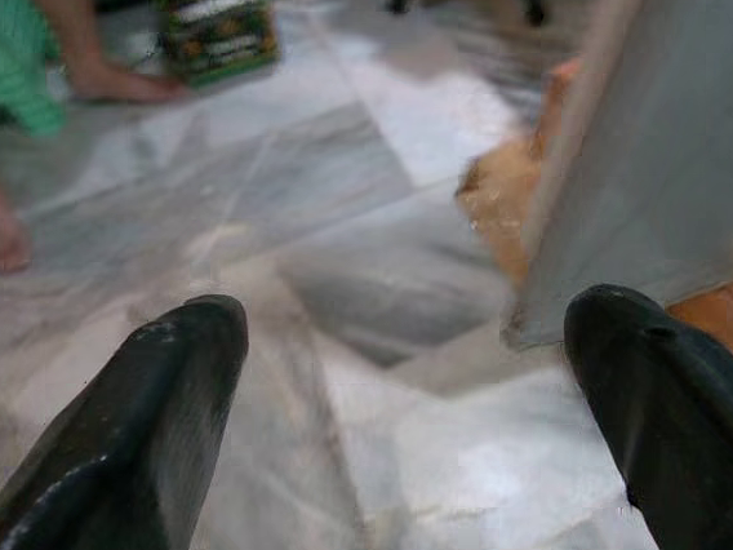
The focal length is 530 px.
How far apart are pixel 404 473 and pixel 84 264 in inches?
26.73

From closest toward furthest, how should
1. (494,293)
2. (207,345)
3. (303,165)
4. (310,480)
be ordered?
(207,345), (310,480), (494,293), (303,165)

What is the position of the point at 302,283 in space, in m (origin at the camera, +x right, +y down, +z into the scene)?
(-0.111, 0.015, 0.903)

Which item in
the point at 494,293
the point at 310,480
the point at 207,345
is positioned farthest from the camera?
the point at 494,293

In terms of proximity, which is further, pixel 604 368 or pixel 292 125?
pixel 292 125

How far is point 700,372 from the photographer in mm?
67

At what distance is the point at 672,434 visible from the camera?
6.8 cm

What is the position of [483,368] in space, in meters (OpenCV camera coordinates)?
(0.180, 0.146, 0.810)

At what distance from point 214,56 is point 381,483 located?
0.959 meters

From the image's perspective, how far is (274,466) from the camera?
0.747 metres

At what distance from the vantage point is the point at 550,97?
92.9cm

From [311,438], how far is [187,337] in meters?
0.729

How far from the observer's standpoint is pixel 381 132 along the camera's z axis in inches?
42.86

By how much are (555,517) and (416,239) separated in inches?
19.18

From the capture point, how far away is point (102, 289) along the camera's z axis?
0.925m

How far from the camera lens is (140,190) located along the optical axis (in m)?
1.047

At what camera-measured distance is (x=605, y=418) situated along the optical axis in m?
0.088

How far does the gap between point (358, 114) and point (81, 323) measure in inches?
26.33

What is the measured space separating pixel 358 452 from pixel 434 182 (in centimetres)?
52.0

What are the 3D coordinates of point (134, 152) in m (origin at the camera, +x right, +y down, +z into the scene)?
(-0.487, -0.255, 1.108)

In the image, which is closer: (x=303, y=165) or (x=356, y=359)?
(x=356, y=359)

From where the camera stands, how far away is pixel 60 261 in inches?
38.11
